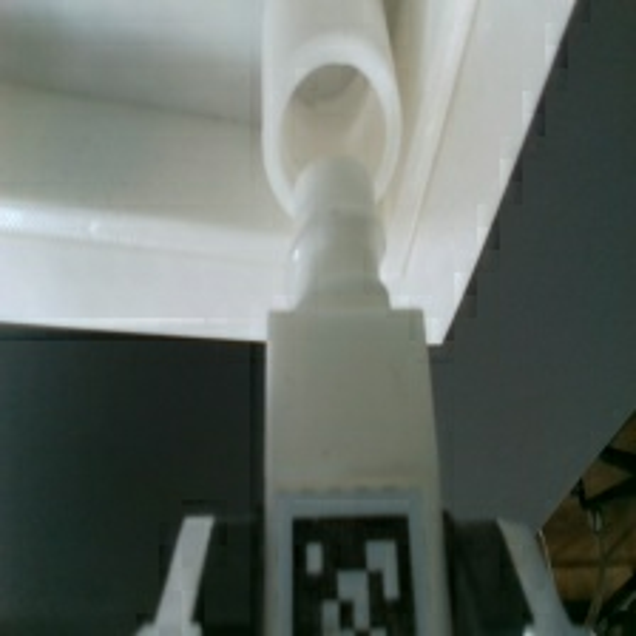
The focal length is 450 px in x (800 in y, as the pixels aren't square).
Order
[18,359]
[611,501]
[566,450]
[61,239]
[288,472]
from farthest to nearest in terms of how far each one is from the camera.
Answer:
1. [611,501]
2. [566,450]
3. [18,359]
4. [61,239]
5. [288,472]

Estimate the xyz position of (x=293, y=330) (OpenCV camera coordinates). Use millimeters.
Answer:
(-5, 2, 81)

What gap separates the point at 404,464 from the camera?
3.03 inches

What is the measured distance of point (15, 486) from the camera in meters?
0.22

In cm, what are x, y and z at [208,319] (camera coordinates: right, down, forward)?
(-3.2, 0.1, 12.5)

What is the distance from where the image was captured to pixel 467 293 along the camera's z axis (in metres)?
0.18

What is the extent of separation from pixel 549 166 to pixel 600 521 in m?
2.51

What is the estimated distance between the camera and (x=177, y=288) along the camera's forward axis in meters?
0.12

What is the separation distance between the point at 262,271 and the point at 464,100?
0.183 ft

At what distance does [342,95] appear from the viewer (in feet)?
0.41

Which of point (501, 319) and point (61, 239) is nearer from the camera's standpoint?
point (61, 239)

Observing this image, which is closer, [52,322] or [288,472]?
[288,472]

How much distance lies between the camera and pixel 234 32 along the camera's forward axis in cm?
11.6

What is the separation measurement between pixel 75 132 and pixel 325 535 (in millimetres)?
89

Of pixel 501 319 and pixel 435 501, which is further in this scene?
pixel 501 319

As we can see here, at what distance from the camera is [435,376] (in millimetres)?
207

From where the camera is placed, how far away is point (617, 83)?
142mm

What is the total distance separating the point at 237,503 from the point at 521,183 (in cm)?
17.0

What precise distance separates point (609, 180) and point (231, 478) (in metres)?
0.18

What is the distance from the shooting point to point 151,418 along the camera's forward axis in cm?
20.4

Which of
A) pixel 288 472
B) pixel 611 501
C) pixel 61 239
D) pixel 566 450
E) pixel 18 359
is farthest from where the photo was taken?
pixel 611 501

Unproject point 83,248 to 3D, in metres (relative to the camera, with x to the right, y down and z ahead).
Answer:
(-0.059, -0.009, 0.111)
